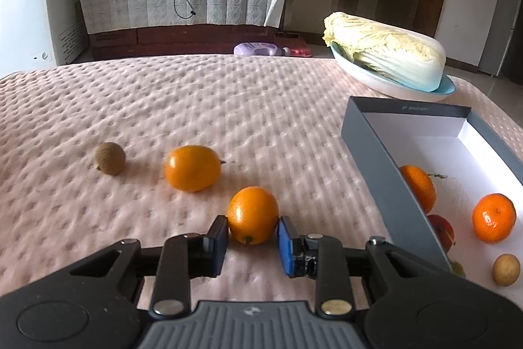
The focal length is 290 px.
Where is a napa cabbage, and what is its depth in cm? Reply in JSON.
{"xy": [387, 51], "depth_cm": 34.5}
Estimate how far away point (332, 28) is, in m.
0.39
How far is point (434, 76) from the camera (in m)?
0.33
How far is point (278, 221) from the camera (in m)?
0.15
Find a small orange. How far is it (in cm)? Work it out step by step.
Location: (253, 215)
Edge pixels: (253, 186), (253, 245)
Apparent size = 245 - 186 = 59 px
Real size ≈ 3.2 cm
Depth = focal length * real size / apparent size = 290 * 3.2 / 59 = 15.7 cm
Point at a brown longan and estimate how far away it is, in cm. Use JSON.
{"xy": [110, 158], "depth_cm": 19.4}
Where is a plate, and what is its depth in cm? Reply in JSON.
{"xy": [376, 80], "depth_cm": 31.5}
